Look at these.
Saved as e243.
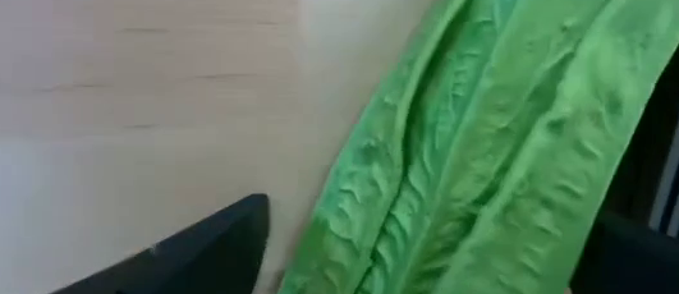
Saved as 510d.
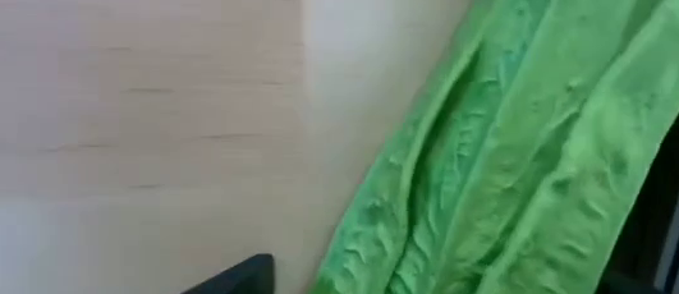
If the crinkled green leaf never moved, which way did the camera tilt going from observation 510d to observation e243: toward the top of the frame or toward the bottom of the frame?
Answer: toward the bottom of the frame
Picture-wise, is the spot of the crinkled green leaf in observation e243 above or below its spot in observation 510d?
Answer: above
